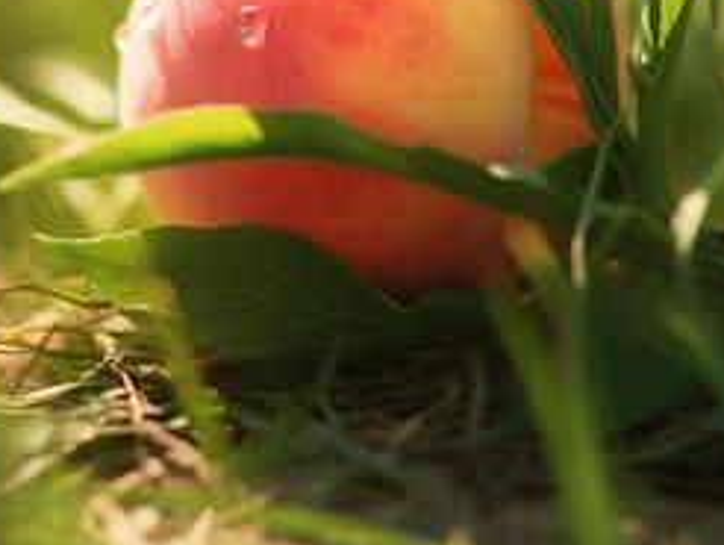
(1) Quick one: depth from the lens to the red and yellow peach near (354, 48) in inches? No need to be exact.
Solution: around 16 inches
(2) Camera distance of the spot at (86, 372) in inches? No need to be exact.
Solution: around 16 inches
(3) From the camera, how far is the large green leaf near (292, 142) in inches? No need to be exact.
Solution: around 15 inches
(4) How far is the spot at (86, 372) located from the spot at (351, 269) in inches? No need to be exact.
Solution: around 2 inches
